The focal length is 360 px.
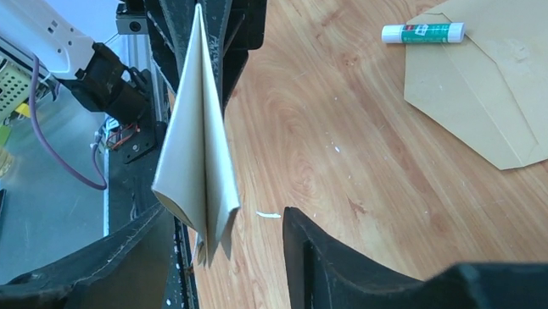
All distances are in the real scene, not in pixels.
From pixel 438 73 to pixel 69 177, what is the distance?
611mm

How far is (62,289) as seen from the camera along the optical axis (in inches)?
2.27

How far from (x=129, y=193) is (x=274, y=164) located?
0.804ft

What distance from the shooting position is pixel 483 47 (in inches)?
15.38

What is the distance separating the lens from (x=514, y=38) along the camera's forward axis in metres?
0.382

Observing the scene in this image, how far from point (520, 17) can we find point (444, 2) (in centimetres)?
8.3

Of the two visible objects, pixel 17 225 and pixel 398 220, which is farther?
pixel 17 225

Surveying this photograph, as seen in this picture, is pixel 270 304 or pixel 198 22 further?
pixel 270 304

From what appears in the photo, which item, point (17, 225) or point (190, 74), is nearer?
point (190, 74)

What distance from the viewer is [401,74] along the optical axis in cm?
42.3

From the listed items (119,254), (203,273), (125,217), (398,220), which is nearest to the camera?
(119,254)

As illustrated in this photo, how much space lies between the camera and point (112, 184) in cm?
56.7

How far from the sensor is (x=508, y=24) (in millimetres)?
391

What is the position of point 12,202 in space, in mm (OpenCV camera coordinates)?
(-540, 99, 697)

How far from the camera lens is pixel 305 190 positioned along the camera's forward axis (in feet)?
1.333

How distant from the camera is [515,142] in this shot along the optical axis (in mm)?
333

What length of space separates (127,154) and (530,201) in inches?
20.59

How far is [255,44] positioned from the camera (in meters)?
0.204

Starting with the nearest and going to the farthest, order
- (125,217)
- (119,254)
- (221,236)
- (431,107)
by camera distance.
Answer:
(119,254)
(221,236)
(431,107)
(125,217)

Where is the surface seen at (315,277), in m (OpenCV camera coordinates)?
(0.009, 0.027, 0.079)

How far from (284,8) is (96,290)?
572mm

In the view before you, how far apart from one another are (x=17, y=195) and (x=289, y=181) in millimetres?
618

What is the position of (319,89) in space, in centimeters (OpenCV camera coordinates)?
(5.5, -8.2, 46.8)
